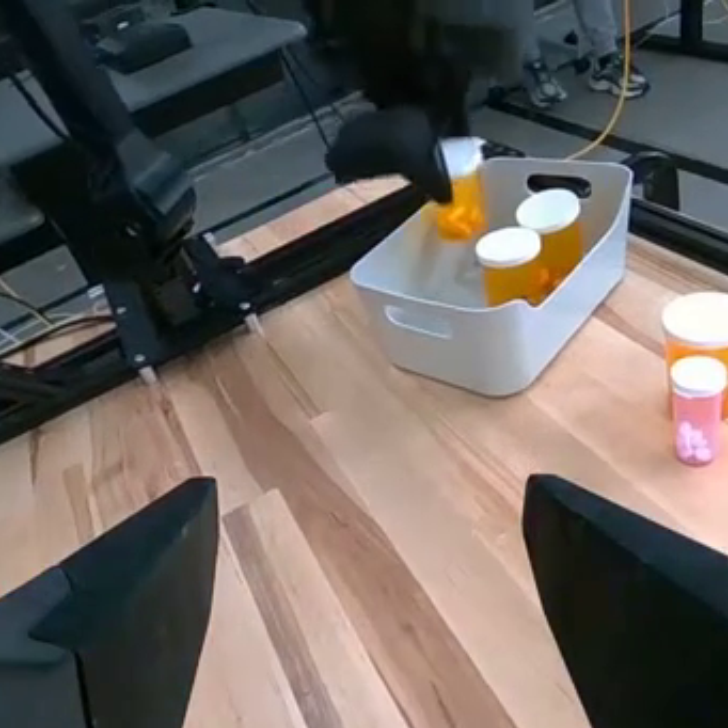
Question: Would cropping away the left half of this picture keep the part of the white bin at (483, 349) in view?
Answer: yes

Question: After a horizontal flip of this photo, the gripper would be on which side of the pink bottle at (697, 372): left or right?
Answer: right

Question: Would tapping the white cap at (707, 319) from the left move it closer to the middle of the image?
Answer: no

